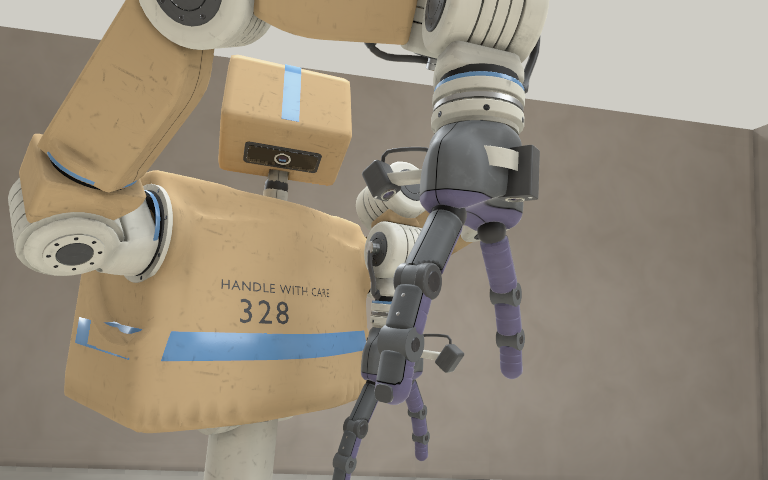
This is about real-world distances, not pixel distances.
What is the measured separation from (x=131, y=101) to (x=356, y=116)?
3.246 m

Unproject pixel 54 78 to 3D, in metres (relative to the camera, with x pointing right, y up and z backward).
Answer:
(-2.301, 1.128, -3.279)

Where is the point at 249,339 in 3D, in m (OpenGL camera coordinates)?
(-0.170, -0.126, -0.594)

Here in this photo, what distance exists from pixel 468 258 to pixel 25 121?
128.07 inches

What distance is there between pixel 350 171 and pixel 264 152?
284.5cm

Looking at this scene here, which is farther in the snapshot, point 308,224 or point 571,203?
point 571,203

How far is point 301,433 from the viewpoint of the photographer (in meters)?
3.225

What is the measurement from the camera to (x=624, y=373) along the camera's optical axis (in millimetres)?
3604

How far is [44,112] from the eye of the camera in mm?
3242

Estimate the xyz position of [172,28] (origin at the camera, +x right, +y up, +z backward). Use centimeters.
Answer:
(-16.7, 16.7, -37.0)

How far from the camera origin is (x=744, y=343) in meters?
3.777

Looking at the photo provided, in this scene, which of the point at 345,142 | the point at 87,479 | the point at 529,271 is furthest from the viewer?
the point at 529,271

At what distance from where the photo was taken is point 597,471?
3482 millimetres

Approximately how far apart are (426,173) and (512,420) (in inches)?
140.43

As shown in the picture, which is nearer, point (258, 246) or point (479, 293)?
point (258, 246)

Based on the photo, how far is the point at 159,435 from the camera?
122.04 inches

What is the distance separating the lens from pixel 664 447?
3577 millimetres

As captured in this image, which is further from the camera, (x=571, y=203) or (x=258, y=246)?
(x=571, y=203)

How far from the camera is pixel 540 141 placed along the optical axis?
3.739 meters

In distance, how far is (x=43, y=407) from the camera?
3025 millimetres

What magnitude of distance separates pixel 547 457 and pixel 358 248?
330.3 centimetres

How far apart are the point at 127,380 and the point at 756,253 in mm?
4768

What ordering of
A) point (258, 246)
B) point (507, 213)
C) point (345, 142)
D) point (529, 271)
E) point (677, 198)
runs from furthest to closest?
point (677, 198), point (529, 271), point (345, 142), point (258, 246), point (507, 213)
